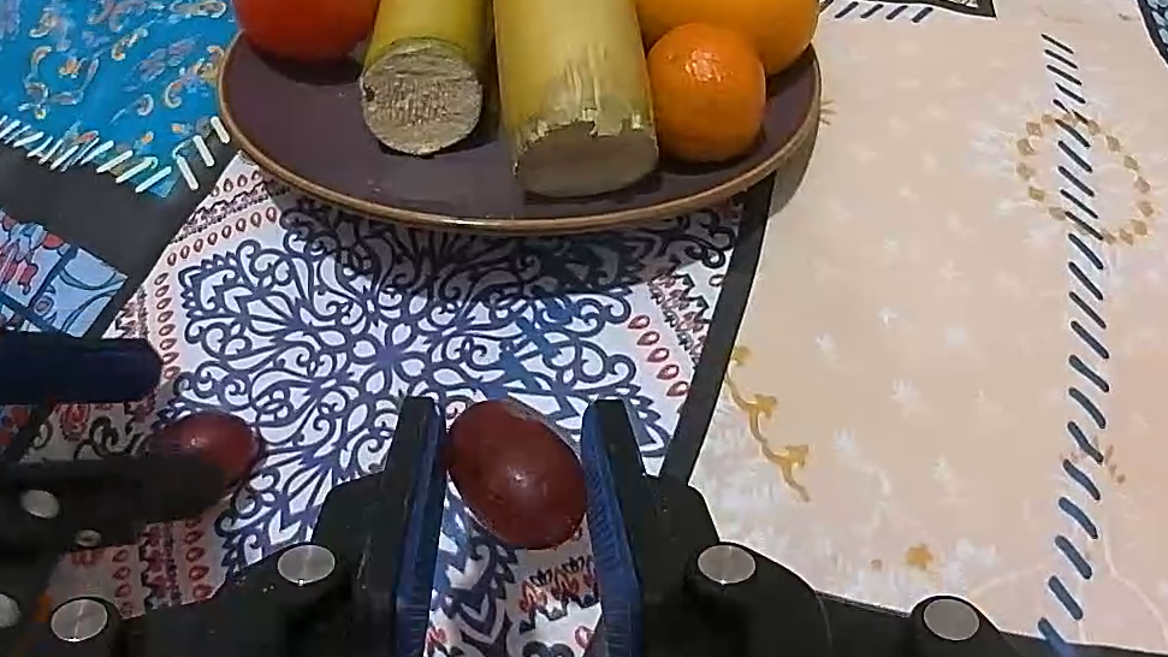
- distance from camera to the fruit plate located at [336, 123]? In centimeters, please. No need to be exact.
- The depth is 23 centimeters.
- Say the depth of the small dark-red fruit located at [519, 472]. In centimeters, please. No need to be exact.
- The depth is 11 centimeters.
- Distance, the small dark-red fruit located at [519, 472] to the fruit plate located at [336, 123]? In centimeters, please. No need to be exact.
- Best guess: 15 centimeters.
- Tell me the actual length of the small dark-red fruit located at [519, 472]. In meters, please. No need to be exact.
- Around 0.03 meters, longest side.
